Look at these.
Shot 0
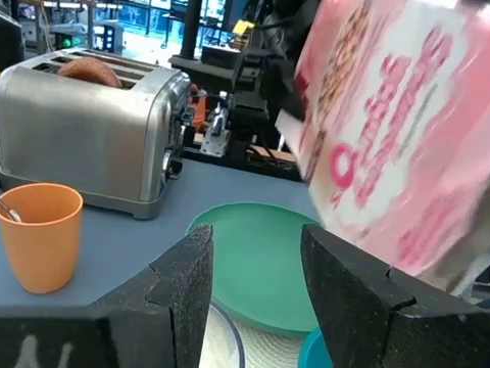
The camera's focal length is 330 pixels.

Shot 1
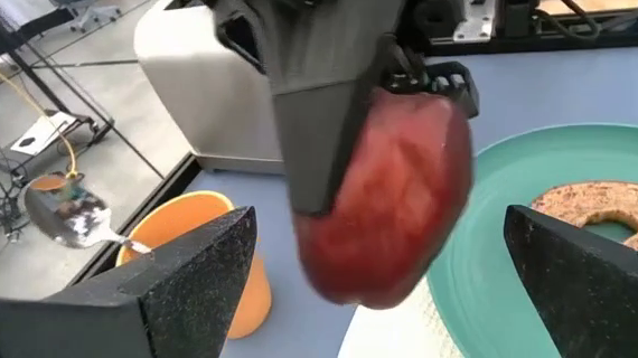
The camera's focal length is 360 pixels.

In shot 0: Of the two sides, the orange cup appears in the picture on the left.
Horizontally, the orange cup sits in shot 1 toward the left.
